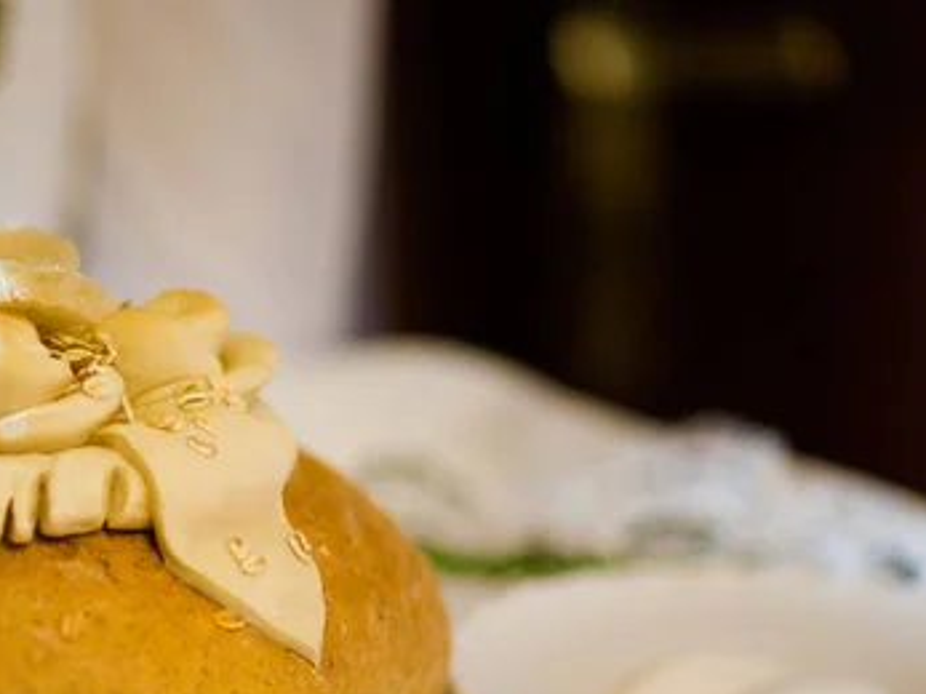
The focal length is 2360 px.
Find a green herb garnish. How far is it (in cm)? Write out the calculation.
Pixel: (508, 564)
Edges: (422, 553), (609, 564)
Span in the image = sqrt((609 - 422)^2 + (564 - 553)^2) = 187 px
True span: about 5.7 cm
Depth = focal length * true span / span in the image = 2360 * 5.7 / 187 = 71.9 cm
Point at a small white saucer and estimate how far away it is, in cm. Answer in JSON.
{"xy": [743, 673], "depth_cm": 61.2}
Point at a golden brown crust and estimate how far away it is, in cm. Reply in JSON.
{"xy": [12, 681], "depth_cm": 47.9}
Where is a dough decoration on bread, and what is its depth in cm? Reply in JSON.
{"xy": [30, 420], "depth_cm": 49.6}
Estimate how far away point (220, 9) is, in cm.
96.2
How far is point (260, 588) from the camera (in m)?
0.51
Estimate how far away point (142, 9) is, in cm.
91.7
